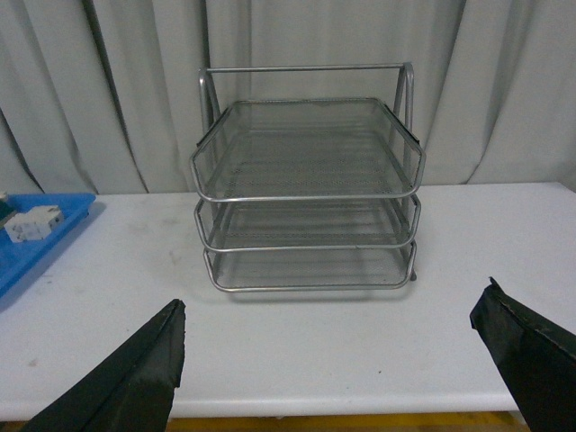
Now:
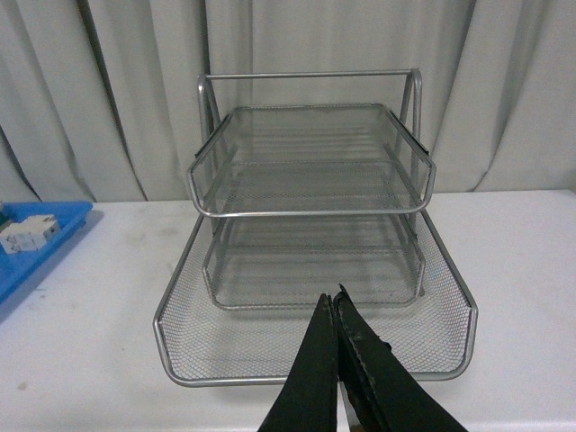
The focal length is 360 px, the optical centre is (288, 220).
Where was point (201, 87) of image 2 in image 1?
[201, 80]
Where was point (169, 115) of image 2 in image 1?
[170, 108]
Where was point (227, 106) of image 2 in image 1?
[227, 100]
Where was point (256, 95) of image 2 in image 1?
[255, 90]
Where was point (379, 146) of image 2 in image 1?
[373, 138]
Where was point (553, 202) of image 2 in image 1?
[543, 194]
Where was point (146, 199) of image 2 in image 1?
[147, 191]
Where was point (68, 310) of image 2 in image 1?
[74, 295]
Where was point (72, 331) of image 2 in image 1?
[78, 314]
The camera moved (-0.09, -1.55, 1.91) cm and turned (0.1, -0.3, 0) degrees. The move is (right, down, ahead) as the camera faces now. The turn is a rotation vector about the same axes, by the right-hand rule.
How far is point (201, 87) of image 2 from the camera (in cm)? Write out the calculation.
Match in image 1: (201, 80)
Lens distortion: small
With the camera's turn undone = (201, 80) rotated by (-0.1, 0.3, 0) degrees = (203, 81)
Disparity in y = 81 - 87 = -6 px, too small to triangulate
Depth: about 52.7 cm
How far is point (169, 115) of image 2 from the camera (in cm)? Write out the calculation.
Match in image 1: (170, 108)
Lens distortion: small
With the camera's turn undone = (170, 108) rotated by (-0.1, 0.3, 0) degrees = (172, 109)
Disparity in y = 109 - 115 = -6 px, too small to triangulate
Depth: about 60.8 cm
